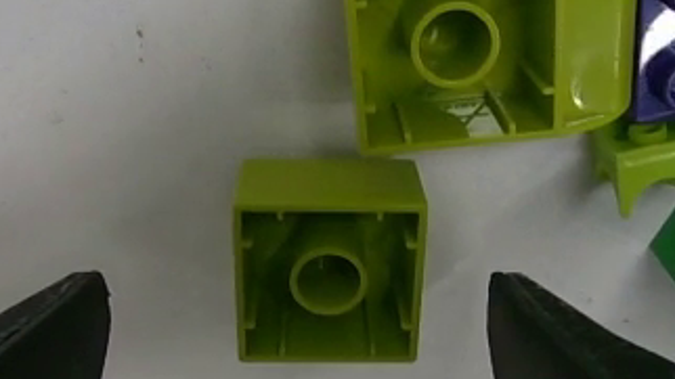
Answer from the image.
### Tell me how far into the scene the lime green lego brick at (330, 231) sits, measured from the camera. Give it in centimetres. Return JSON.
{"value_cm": 13.7}

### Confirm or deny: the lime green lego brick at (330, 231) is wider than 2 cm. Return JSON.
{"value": true}

